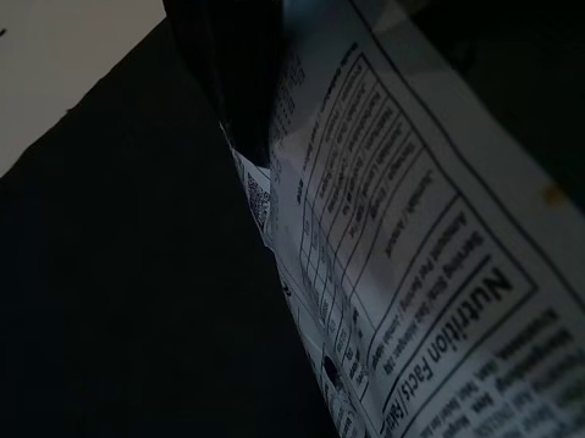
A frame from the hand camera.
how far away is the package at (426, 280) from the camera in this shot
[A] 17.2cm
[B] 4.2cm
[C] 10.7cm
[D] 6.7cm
[D] 6.7cm

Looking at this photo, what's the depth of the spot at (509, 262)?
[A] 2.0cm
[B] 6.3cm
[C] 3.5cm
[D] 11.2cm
[B] 6.3cm

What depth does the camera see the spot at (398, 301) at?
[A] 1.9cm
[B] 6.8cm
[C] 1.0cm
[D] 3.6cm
[B] 6.8cm

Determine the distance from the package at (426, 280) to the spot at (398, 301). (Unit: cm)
0.5cm

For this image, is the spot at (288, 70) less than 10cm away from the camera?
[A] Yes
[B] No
[A] Yes

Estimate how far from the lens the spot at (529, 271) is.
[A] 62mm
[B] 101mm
[A] 62mm

